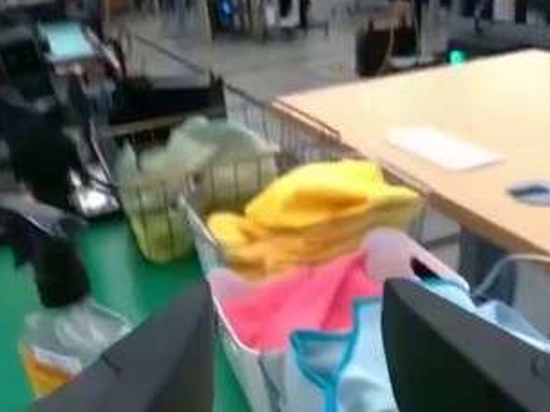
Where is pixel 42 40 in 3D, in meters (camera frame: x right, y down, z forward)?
(-0.255, -0.181, 0.629)

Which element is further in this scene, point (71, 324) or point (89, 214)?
point (89, 214)

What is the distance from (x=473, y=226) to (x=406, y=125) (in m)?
0.355

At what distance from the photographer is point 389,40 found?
456.2 cm

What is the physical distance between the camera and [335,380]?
34.2 cm

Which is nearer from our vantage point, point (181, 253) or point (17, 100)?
point (17, 100)

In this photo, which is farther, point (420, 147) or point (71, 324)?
point (420, 147)

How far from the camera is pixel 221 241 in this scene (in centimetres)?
58.2

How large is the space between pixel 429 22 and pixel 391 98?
337.7 centimetres

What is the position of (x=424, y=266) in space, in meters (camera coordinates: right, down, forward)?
(0.136, 0.056, 0.552)

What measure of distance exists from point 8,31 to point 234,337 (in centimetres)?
43.5

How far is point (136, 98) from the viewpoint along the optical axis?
2.993 meters

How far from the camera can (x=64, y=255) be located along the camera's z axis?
0.337 metres

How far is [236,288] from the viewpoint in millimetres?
537

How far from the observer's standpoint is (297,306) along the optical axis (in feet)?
1.683

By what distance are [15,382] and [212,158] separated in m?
0.322

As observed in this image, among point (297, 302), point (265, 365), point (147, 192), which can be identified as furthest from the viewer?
point (147, 192)

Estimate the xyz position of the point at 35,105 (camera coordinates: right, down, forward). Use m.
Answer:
(-0.248, -0.104, 0.593)

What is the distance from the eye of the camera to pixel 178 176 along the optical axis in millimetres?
679

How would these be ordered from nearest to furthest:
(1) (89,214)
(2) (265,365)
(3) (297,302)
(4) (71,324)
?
(4) (71,324), (2) (265,365), (3) (297,302), (1) (89,214)

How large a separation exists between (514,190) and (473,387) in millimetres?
768

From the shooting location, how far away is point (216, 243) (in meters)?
0.574

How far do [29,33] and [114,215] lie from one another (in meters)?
0.314
